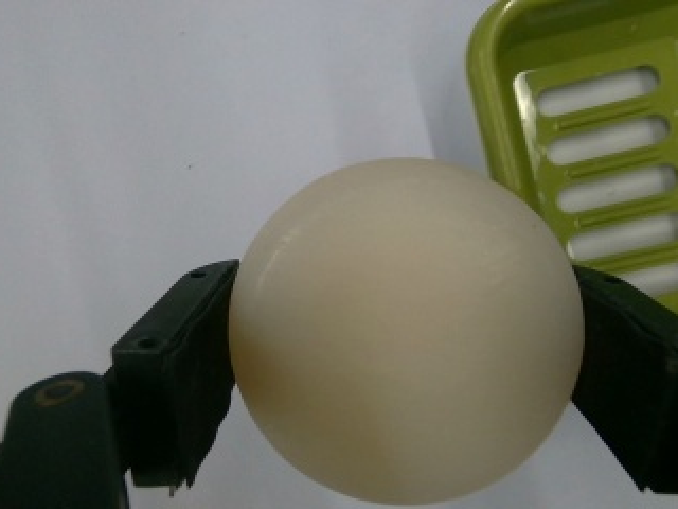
Camera-to-green soap dish at (645, 160) range?
It's 15.5 cm away.
How far off is the spot at pixel (359, 363) from whoever took this picture?
Looks like 7.6 cm.
Checking: how far is the spot at pixel (295, 230) from my camera right now?
7.6 cm, roughly.
